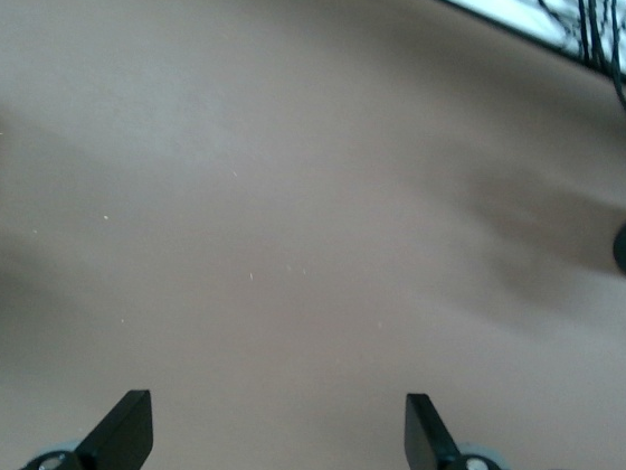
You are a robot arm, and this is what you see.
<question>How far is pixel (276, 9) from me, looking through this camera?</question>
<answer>around 60.5 centimeters</answer>
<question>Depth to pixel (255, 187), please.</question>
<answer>around 60.6 centimeters</answer>
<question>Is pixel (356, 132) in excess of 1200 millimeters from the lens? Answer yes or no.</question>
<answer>no</answer>
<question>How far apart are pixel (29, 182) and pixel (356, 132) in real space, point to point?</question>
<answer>around 46.5 centimeters</answer>
